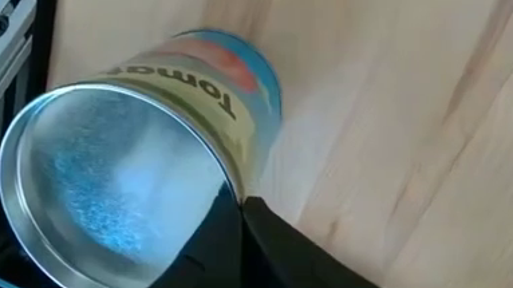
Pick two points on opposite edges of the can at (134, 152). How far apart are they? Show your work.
True span ≈ 10.8 cm
Opposite edges: (26, 252), (251, 45)
Apparent span = √((251 - 26)² + (252 - 45)²) = 306 px
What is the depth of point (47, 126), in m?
0.121
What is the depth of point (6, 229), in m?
0.229
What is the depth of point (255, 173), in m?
0.121
